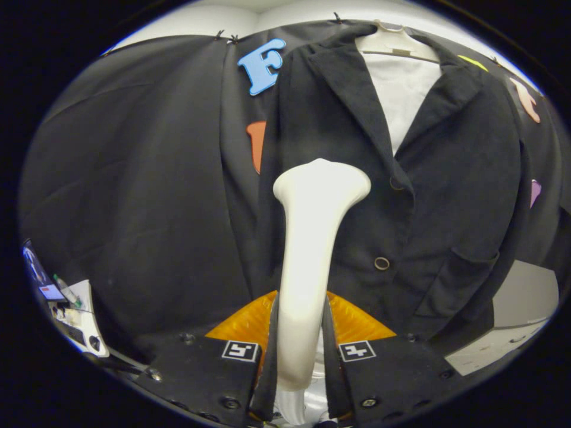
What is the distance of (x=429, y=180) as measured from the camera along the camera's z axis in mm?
173

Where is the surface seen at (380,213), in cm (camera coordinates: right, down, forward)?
(11.4, -0.2, 21.1)

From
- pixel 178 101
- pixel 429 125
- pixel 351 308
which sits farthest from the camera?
pixel 178 101

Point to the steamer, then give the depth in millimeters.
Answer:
(313, 238), 129 millimeters

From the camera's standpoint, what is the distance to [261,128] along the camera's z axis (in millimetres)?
714

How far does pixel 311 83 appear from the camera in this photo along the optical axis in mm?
199

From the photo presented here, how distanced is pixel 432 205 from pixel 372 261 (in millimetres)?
114

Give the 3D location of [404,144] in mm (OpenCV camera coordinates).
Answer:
(138, -96, 181)

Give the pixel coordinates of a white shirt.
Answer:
(402, 98)

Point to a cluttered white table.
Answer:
[81, 318]

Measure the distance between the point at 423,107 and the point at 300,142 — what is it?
176 millimetres

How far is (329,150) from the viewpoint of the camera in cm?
22.3

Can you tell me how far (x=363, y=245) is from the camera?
0.756 ft

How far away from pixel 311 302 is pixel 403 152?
0.21m

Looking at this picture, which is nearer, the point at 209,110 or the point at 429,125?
the point at 429,125

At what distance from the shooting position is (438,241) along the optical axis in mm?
181

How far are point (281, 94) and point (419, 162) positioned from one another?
0.24 meters

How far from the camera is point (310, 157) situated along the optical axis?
0.792 ft

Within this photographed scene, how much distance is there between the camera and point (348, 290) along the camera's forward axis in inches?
10.00

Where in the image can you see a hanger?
(399, 44)

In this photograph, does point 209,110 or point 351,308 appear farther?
point 209,110
